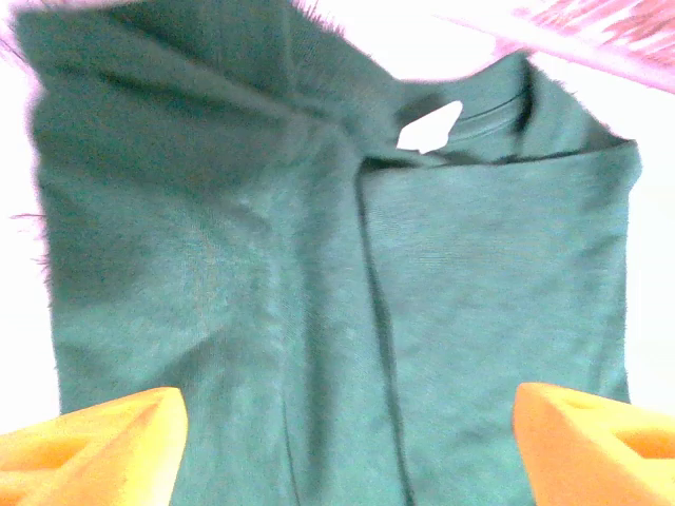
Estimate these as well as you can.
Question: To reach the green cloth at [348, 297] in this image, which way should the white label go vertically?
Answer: down

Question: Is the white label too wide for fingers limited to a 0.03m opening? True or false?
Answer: False

